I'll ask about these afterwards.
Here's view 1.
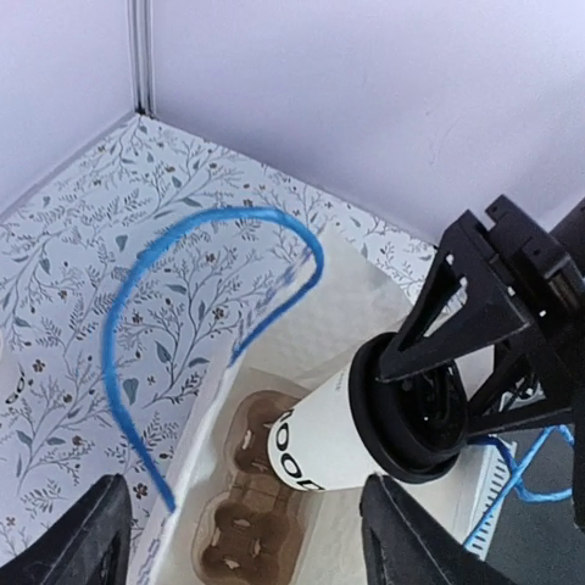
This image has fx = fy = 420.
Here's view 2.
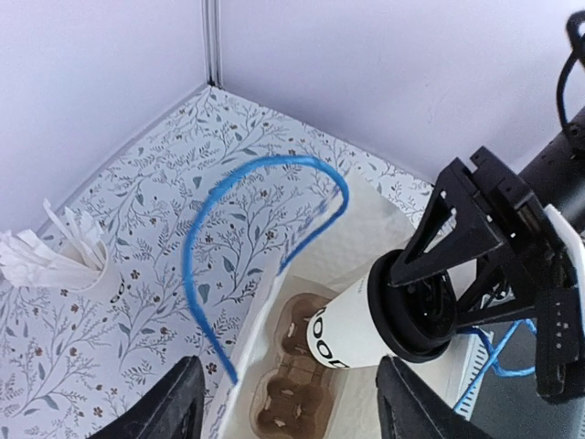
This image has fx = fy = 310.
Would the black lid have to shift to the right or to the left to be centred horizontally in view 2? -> left
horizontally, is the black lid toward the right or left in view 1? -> right
